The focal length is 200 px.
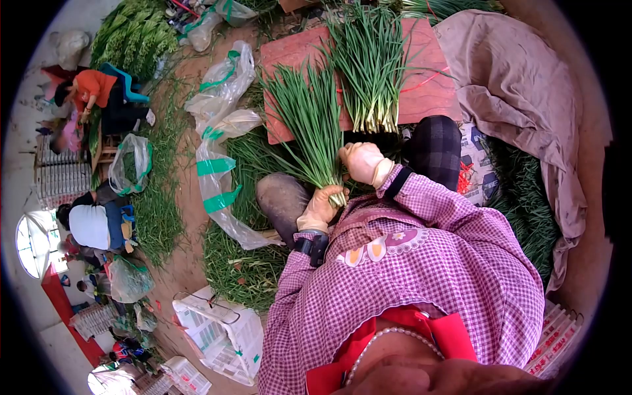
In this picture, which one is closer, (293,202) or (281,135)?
(293,202)

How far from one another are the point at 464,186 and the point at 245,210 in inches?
39.65

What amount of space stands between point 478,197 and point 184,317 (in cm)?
186.3

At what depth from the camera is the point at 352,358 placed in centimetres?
15.1

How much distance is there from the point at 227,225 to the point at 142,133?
4.769 feet

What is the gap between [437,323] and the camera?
0.390 ft

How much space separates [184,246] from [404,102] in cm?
157.8

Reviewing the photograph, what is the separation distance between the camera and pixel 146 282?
148.0cm

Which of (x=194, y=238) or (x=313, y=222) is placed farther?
(x=194, y=238)

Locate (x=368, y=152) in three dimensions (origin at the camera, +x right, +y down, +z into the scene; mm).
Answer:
(126, -87, 413)

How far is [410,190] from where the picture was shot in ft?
1.177

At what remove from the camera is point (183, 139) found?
1.164 meters

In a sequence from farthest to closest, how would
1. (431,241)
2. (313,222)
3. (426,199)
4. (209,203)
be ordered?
1. (209,203)
2. (313,222)
3. (426,199)
4. (431,241)

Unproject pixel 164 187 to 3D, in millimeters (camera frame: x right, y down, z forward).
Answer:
(-1110, -45, 1271)

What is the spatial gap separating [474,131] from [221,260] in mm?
1350

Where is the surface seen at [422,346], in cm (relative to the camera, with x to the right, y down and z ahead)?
(11.1, 15.1, 13.3)

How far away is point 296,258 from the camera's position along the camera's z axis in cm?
44.4

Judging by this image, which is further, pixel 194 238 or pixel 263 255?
pixel 194 238

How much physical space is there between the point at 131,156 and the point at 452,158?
2.111m

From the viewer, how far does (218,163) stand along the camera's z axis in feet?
2.304

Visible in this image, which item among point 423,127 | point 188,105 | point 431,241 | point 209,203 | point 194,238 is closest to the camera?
point 431,241

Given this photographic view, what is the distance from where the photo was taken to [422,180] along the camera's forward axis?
0.363 meters

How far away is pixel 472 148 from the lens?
0.705m
